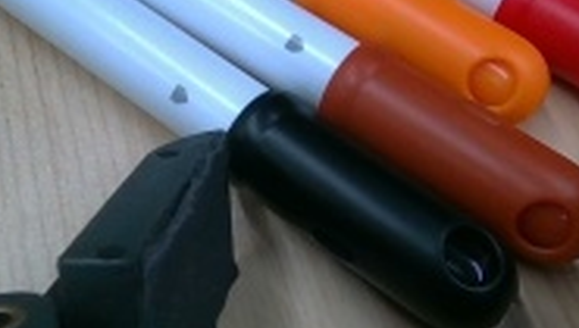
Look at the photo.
The depth of the point at x=455, y=14 is 115 millimeters.
Measured from the camera, the farther of the point at x=508, y=176 and the point at x=270, y=1 is the point at x=270, y=1.
From where the picture was taken, the point at x=558, y=232 is about 90 millimeters away.
The depth of the point at x=192, y=188 is 77 millimeters.
The distance between the camera and the point at x=280, y=288 comes out to 106 millimeters.
Relative to the camera, the point at x=395, y=104 sits at a depth of 102 millimeters.
